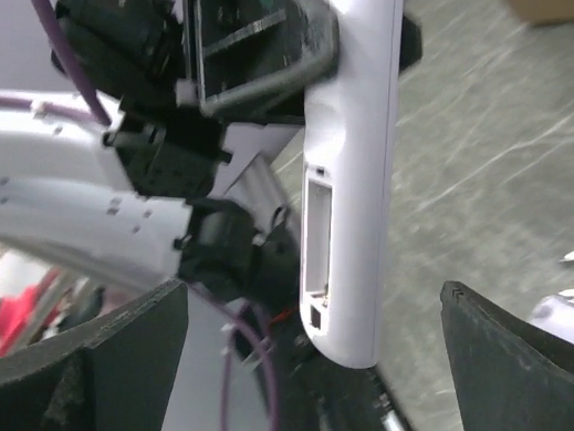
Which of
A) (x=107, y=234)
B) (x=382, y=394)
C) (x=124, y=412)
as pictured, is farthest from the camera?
(x=107, y=234)

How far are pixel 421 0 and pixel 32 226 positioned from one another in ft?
1.784

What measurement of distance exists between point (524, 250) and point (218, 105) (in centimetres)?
27.5

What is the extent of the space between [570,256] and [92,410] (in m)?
0.333

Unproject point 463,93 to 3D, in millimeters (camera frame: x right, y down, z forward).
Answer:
(187, -128, 493)

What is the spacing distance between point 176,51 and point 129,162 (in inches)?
3.63

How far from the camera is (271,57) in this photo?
0.585ft

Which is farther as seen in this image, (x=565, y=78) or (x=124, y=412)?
(x=565, y=78)

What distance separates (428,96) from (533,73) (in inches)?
4.91

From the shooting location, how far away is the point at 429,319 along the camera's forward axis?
1.296 ft

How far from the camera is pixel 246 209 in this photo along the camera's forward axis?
49.0cm

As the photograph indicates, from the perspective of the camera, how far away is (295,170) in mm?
683

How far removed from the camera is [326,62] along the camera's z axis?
14.6 centimetres

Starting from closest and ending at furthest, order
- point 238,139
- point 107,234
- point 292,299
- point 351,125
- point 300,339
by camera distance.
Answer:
1. point 351,125
2. point 107,234
3. point 300,339
4. point 292,299
5. point 238,139

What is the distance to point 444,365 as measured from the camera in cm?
36.4

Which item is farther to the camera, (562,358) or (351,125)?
(351,125)

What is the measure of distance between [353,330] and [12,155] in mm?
304

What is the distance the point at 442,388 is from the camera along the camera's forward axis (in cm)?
35.6

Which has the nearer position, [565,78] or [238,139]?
[565,78]

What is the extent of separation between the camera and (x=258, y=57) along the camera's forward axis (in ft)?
0.619

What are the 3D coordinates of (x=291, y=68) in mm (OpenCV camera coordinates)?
(2, -48, 159)

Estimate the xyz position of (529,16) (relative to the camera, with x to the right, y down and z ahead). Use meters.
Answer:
(0.235, -0.193, 0.448)

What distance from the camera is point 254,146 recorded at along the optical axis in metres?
0.775
